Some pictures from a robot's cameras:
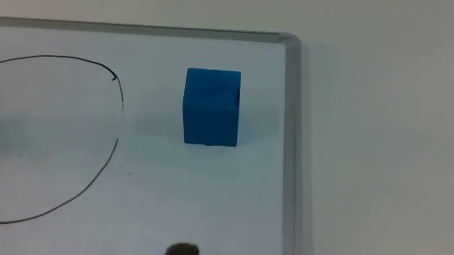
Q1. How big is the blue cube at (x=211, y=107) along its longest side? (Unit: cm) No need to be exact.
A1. 7cm.

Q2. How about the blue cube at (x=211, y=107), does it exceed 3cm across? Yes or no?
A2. Yes.

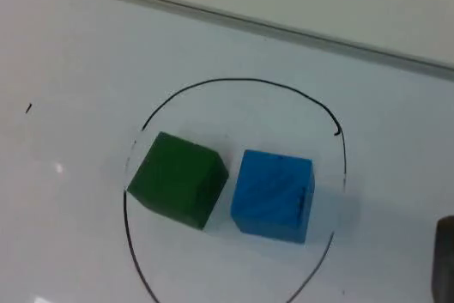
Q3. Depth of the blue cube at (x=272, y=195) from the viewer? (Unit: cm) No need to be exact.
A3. 35cm.

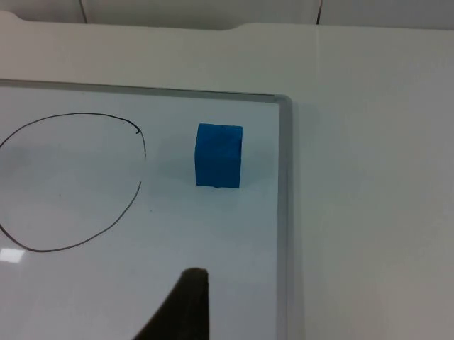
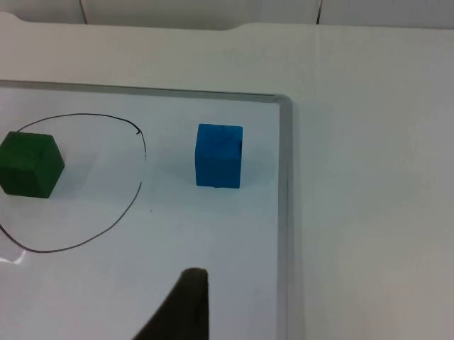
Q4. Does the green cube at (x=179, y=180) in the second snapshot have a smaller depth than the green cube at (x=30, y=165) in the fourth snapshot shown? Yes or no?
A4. Yes.

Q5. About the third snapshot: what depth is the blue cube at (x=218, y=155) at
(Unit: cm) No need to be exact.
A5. 44cm.

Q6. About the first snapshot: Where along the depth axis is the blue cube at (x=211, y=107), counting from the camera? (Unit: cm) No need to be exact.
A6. 44cm.

